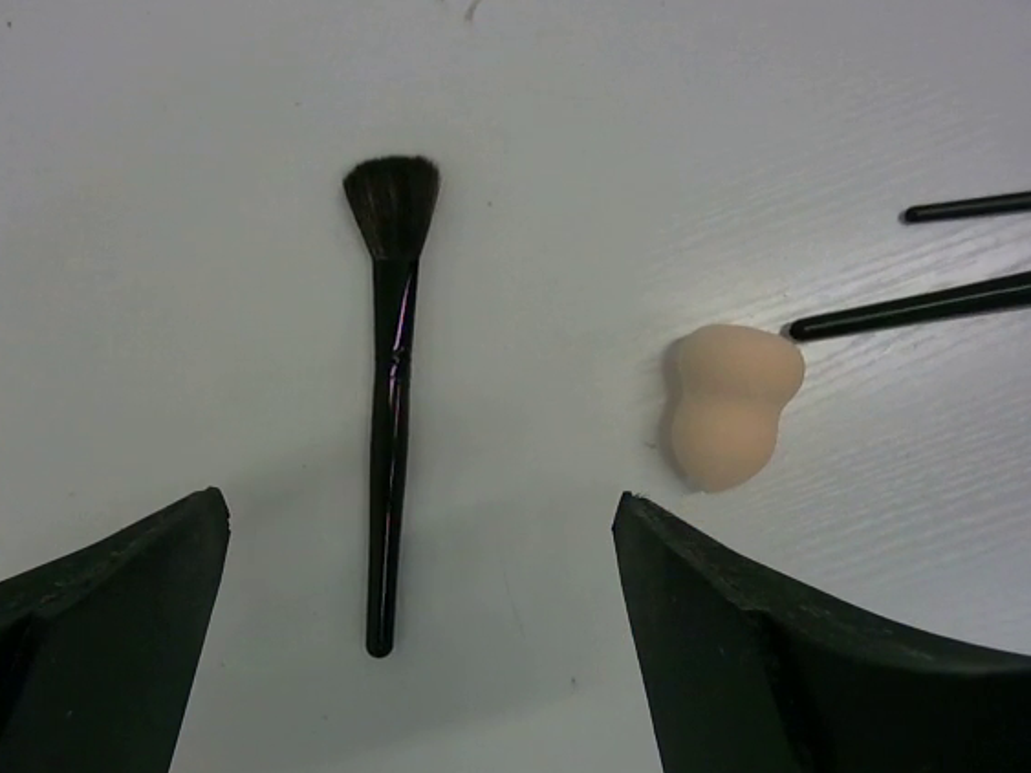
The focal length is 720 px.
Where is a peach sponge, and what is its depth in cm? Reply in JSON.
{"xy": [729, 405], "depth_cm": 22.9}
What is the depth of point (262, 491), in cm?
29.1
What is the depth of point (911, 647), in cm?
7.1
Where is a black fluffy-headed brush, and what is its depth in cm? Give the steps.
Pixel: (390, 400)
Edges: (390, 156), (390, 651)
Size in pixels = 651 - 156 = 495 px
True size ≈ 18.9 cm
Distance = focal length × true size / size in pixels = 720 × 18.9 / 495 = 27.5 cm
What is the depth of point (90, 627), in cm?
9.4
